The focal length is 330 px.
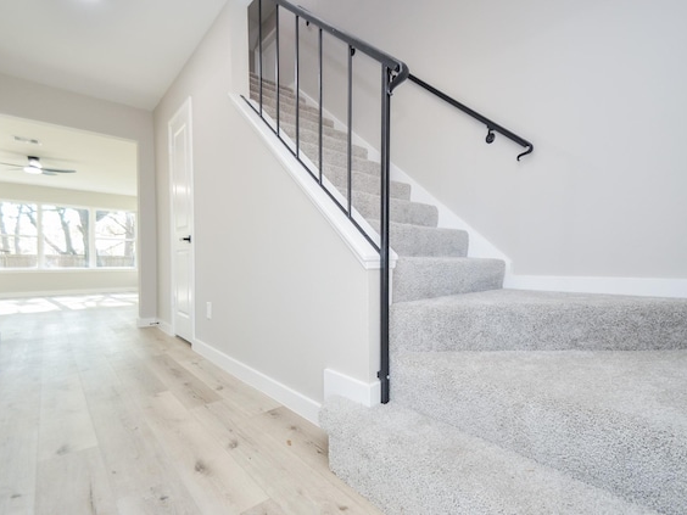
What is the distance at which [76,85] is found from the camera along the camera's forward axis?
3277mm

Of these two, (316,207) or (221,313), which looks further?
(221,313)

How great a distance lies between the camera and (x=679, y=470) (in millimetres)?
633

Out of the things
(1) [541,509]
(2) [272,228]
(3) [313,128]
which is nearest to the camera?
(1) [541,509]

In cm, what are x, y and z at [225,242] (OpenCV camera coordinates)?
(-77, -10, 224)

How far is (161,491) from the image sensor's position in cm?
106

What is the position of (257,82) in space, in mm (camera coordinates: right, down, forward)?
(-775, -1599, 3072)

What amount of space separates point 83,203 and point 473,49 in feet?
29.9

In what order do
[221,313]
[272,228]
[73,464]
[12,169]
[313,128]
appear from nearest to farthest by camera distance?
[73,464]
[272,228]
[221,313]
[313,128]
[12,169]

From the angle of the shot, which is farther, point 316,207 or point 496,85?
point 496,85

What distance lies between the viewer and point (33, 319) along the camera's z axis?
14.0ft

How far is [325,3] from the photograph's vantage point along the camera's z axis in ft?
9.86

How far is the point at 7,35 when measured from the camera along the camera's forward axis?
257 cm

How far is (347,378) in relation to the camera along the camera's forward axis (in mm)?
1251

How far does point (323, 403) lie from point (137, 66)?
3289 millimetres

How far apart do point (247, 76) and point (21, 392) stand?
2.27 meters

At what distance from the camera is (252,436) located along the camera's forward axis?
1.36 meters

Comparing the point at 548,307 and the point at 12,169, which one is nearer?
the point at 548,307

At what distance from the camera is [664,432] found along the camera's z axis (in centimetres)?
65

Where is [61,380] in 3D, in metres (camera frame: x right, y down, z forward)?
(-1.66, 0.73, 2.05)

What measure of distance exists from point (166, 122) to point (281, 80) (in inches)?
53.3

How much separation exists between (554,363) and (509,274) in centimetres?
89

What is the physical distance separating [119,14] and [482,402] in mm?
3206
